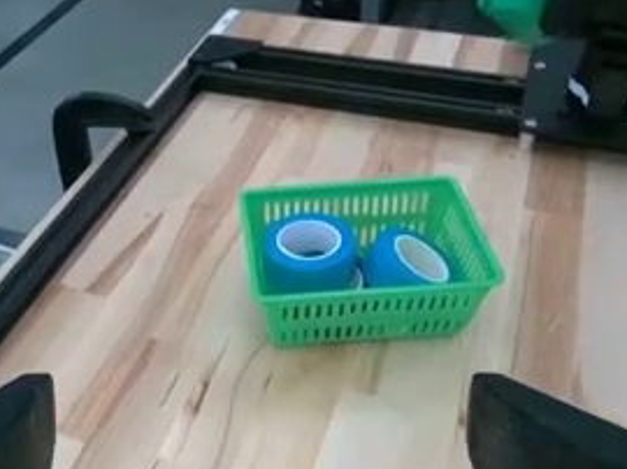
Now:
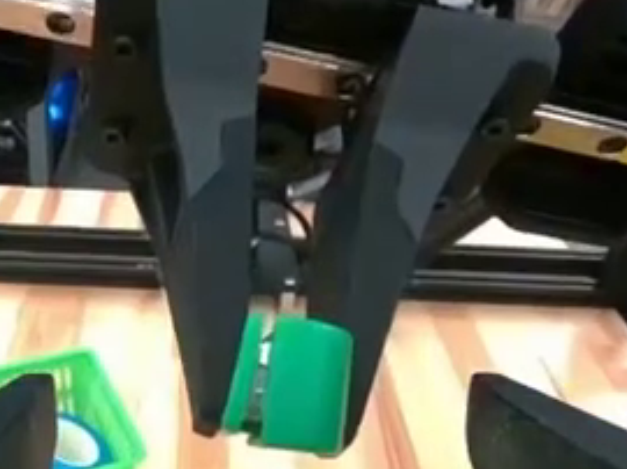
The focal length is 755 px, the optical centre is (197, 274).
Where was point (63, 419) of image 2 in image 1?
[417, 239]
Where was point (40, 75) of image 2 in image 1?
moved
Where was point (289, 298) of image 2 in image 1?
out of view
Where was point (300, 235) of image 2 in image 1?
out of view
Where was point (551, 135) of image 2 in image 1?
out of view
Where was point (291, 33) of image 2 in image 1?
out of view
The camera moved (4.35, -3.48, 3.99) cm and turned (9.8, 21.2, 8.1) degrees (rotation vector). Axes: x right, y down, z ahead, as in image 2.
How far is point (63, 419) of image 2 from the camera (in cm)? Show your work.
Same point in image 1: (417, 239)
Lens distortion: small
With the camera's turn undone = (417, 239) rotated by (-9.8, -21.2, -8.1) degrees = (134, 358)
Shift in x = 134 - 63 = 71 px
Pixels from centre = 134 - 197 = -63 px
Depth = (focal length · move right - pixels from centre · move ahead) / shift = (755 · 4.35 - (-63) · 3.99) / 71 = (3284.25 - (-251.37)) / 71 = 3535.62 / 71 = 49.8 cm
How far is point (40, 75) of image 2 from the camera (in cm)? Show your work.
Same point in image 1: it moved, so can't triangulate
Depth ≈ 17.5 cm
